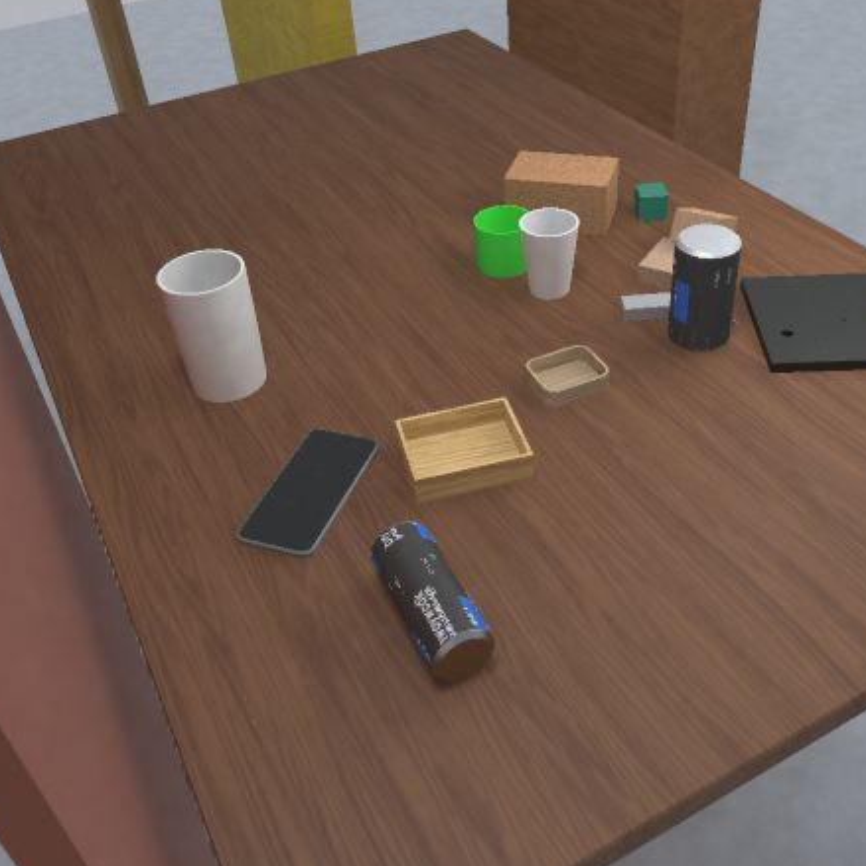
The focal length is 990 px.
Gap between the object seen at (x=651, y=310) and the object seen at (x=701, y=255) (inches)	0.3 in
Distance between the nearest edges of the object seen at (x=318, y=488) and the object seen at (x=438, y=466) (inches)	0.8 in
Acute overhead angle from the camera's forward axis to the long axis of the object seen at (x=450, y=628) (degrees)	20°
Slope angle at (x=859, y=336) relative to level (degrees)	0°
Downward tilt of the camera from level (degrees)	40°
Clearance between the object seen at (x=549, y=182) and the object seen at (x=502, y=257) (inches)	2.0 in
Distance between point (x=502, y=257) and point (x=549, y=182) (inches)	5.2 in
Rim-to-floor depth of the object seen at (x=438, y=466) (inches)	1.0 in
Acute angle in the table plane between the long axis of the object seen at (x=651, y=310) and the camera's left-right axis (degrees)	1°
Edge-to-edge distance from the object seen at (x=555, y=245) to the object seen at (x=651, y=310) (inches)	2.6 in
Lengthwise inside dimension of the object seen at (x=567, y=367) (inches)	2.6 in
